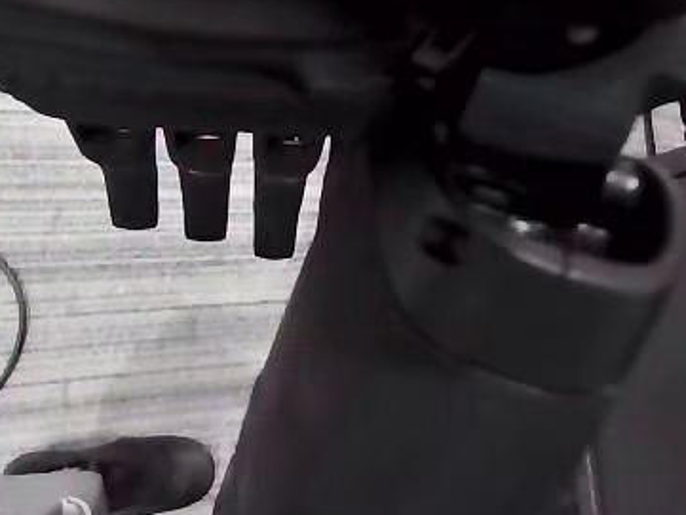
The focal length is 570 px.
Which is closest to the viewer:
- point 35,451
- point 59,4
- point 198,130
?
point 59,4

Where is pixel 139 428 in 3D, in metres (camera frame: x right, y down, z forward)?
(-0.215, 0.180, 0.582)

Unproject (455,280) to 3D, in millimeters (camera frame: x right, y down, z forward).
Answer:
(12, 2, 63)

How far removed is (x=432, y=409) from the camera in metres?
0.075

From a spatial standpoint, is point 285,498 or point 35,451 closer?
point 285,498

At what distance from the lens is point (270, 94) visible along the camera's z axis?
66 mm

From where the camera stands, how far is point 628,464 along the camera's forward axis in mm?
392

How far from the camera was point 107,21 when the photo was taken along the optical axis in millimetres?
53

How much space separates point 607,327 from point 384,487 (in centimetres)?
4.0

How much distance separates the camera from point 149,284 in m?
0.604

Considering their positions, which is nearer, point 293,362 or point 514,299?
point 514,299

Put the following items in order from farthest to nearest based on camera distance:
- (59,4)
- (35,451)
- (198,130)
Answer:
(35,451) > (198,130) > (59,4)

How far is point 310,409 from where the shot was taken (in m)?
0.088

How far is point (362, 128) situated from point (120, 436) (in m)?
0.594

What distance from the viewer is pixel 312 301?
3.39 inches

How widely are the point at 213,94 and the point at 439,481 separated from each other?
0.060 m

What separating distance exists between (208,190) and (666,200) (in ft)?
0.323

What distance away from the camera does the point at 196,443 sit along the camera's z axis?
584mm

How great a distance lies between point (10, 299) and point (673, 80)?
62.5cm

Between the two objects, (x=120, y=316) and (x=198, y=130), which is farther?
(x=120, y=316)

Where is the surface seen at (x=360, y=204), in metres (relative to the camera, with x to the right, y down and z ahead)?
(0.002, -0.007, 0.070)

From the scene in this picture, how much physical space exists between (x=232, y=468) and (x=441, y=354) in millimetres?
73

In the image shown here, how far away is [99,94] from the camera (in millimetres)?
68
